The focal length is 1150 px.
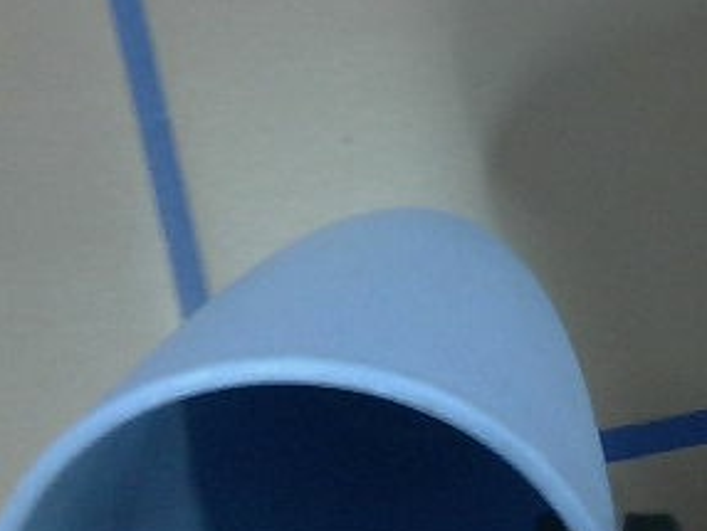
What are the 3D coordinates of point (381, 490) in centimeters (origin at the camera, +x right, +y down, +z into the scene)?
(0.6, 4.5, 23.4)

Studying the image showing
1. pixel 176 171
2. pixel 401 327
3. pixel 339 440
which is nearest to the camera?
pixel 401 327

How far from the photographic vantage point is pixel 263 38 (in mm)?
329

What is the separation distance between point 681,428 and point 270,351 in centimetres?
21.0

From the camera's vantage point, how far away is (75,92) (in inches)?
13.60

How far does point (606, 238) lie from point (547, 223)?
0.017m

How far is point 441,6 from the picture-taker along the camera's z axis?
31.5 cm

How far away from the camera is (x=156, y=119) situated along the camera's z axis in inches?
13.43

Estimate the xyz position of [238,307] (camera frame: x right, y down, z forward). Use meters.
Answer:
(-0.016, 0.006, 0.171)

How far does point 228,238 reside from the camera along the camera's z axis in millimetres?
343

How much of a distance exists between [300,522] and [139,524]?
41mm

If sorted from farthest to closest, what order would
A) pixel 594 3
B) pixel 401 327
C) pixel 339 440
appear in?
pixel 594 3 → pixel 339 440 → pixel 401 327

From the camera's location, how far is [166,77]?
13.31 inches

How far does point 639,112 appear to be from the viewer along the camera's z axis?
0.307 meters

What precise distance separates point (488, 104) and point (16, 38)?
0.457ft

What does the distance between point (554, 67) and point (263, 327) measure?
7.14 inches

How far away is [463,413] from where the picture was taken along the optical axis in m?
0.136

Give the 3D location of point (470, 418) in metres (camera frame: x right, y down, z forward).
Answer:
(0.014, 0.018, 0.136)

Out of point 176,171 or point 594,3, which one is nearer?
point 594,3

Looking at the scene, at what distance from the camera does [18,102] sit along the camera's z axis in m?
0.350

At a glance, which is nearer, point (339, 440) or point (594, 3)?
point (339, 440)

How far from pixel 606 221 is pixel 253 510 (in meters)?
0.146
